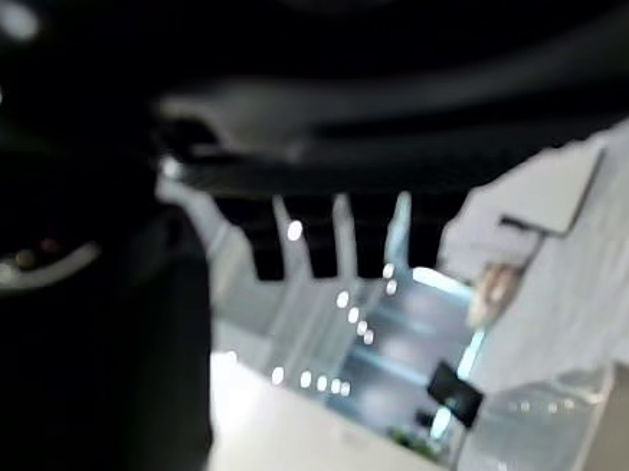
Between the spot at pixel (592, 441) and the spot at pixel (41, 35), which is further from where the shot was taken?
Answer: The spot at pixel (592, 441)
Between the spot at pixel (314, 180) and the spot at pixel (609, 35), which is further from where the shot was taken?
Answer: The spot at pixel (314, 180)
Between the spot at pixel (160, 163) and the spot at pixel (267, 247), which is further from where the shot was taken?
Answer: The spot at pixel (267, 247)
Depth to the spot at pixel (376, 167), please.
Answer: 7.0 cm
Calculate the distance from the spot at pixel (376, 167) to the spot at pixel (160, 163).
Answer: 3.2 cm
